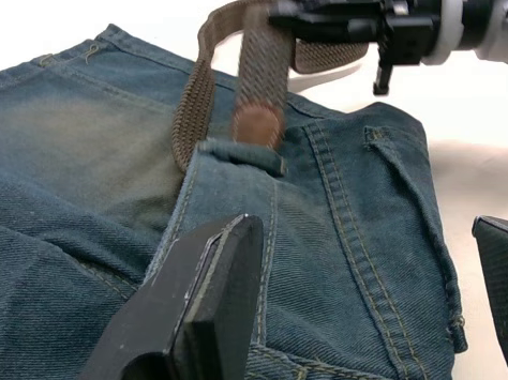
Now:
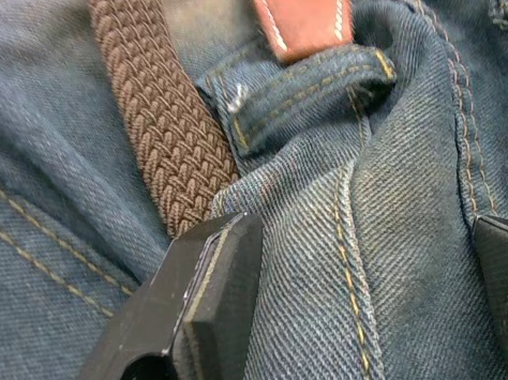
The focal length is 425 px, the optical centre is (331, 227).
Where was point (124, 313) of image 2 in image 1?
on the gripper
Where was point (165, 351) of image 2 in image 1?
on the gripper
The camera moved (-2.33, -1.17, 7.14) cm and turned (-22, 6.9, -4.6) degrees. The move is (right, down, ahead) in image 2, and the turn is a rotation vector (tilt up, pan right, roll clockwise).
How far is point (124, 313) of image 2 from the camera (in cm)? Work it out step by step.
In image 1: it moves with the camera, so can't triangulate
Depth by eye ≈ 6.2 cm
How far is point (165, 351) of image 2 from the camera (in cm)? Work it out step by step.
In image 1: it moves with the camera, so can't triangulate
Depth by eye ≈ 5.5 cm
